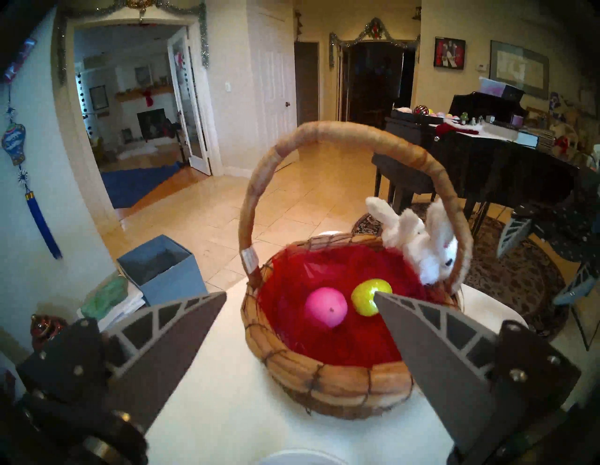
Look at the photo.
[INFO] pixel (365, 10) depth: 3.1 m.
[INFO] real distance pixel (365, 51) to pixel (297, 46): 1.2 m.
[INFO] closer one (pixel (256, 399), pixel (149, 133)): Pixel (256, 399).
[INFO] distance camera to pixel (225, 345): 0.3 m.
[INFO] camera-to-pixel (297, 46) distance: 3.6 m.
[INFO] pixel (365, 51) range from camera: 3.7 m.
